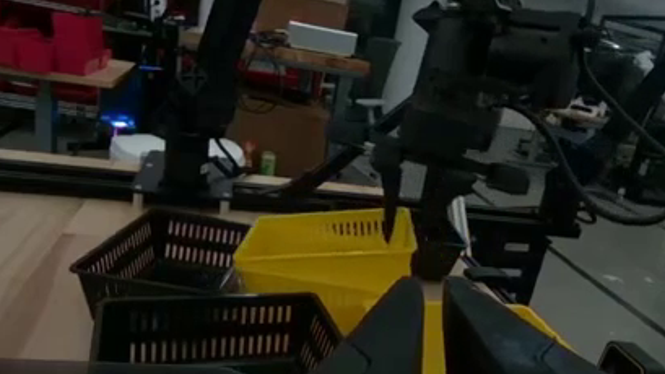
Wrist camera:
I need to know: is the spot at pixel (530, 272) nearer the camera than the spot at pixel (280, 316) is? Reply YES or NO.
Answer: NO
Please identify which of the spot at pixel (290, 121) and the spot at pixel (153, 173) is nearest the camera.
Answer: the spot at pixel (153, 173)
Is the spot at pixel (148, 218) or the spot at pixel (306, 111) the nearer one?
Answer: the spot at pixel (148, 218)
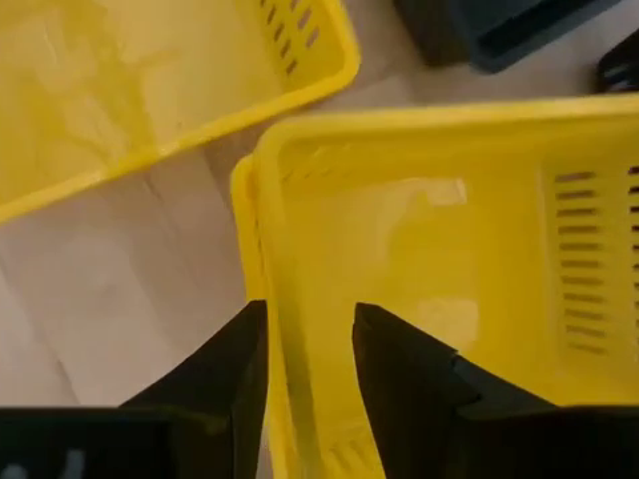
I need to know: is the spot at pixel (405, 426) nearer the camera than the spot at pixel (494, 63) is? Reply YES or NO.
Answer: YES
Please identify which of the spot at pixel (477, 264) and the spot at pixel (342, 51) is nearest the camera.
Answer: the spot at pixel (342, 51)
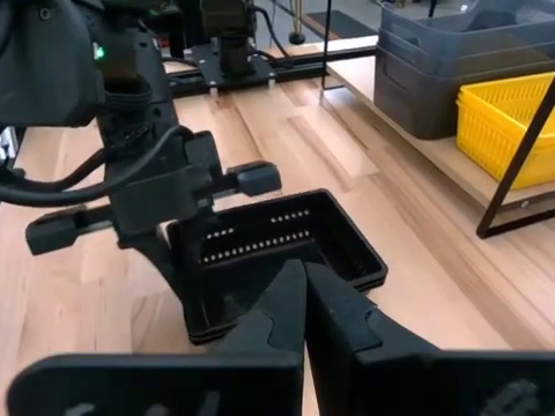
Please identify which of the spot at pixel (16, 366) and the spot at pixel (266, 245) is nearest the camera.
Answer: the spot at pixel (16, 366)
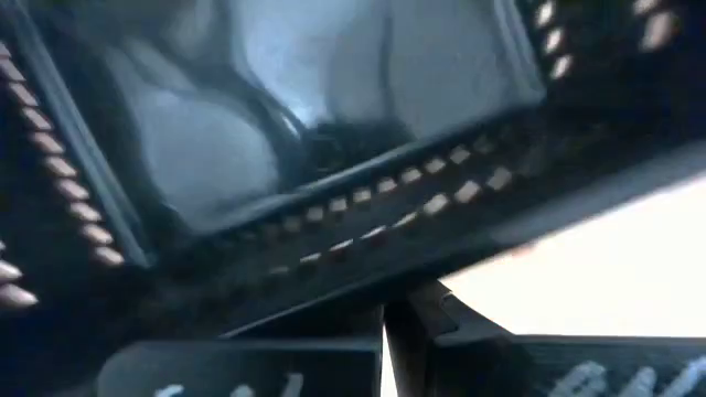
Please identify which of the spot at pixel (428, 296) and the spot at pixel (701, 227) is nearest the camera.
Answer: the spot at pixel (428, 296)
